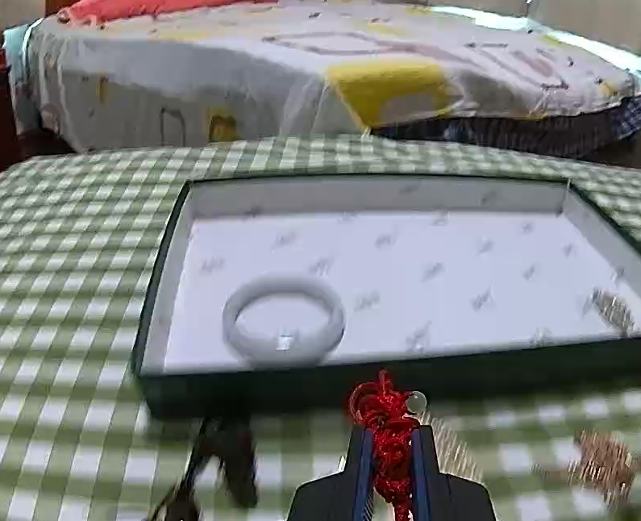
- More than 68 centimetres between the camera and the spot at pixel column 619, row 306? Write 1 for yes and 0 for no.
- 0
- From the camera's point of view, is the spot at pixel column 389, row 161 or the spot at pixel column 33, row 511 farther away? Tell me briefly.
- The farther one is the spot at pixel column 389, row 161.
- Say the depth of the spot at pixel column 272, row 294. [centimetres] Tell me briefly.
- I'd say 30.8 centimetres.
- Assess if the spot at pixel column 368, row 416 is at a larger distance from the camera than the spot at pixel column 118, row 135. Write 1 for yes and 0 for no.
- 0
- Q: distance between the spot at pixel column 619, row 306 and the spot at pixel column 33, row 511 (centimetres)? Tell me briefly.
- Estimated: 36.1 centimetres.
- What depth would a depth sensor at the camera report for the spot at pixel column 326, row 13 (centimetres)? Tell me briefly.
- Roughly 153.0 centimetres.
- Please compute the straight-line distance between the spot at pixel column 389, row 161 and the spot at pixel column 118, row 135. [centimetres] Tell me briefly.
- Close to 89.2 centimetres.
